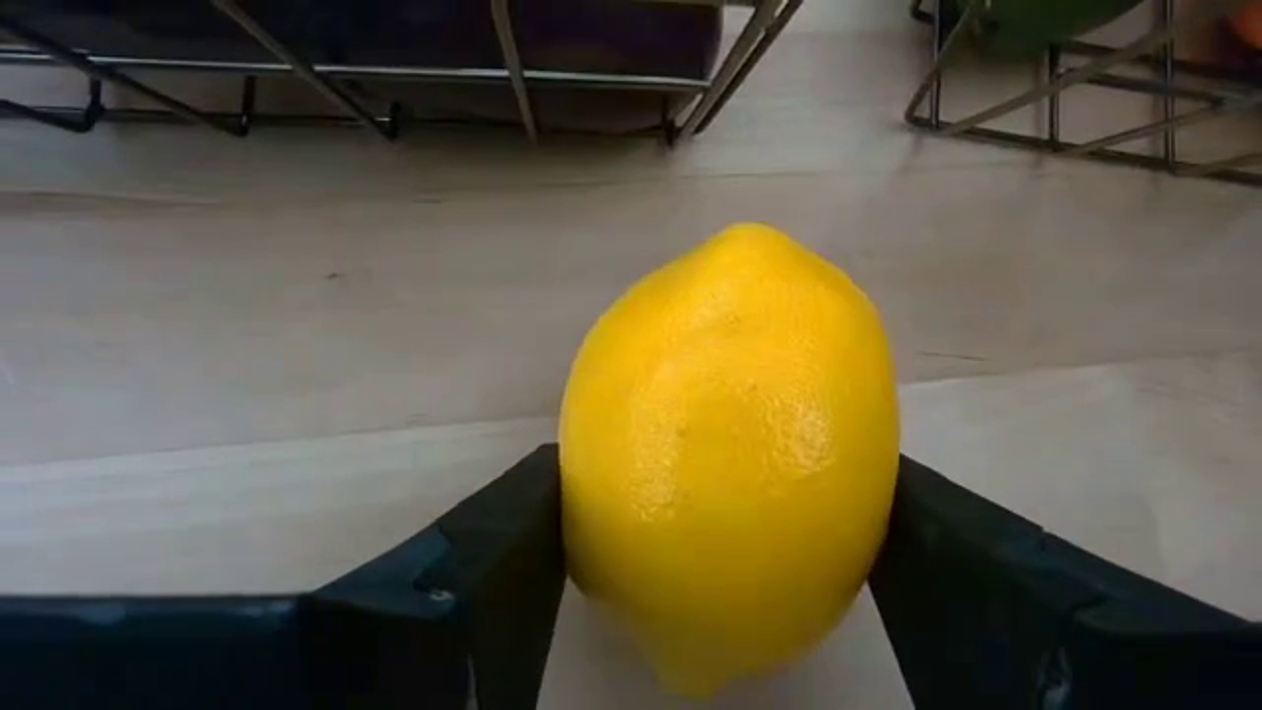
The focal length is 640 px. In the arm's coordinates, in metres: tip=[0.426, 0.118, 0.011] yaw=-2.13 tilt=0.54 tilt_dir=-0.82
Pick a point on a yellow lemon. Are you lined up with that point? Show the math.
Yellow lemon: at (730, 411)
Spot straight below the gripper: (695, 472)
Offset right in the picture ≈ -0.003 m
Offset up in the picture ≈ 0.007 m
Picture right, in the arm's axes = (cos(yaw), sin(yaw)) = (cos(-2.13), sin(-2.13)) = (-0.531, -0.848)
Picture up, in the arm's axes = (-sin(yaw), cos(yaw)) = (0.848, -0.531)
Move = offset right · picture right + offset up · picture up = -0.003 · (-0.531, -0.848) + 0.007 · (0.848, -0.531) = (0.008, -0.001) m
Target = tip + move = (0.426, 0.118) + (0.008, -0.001) = (0.434, 0.117) m
Distance to move = √(0.008² + (-0.001)²) = 0.008 m
Lined up (within 0.02 m)? 0.008 < 0.02, so yes
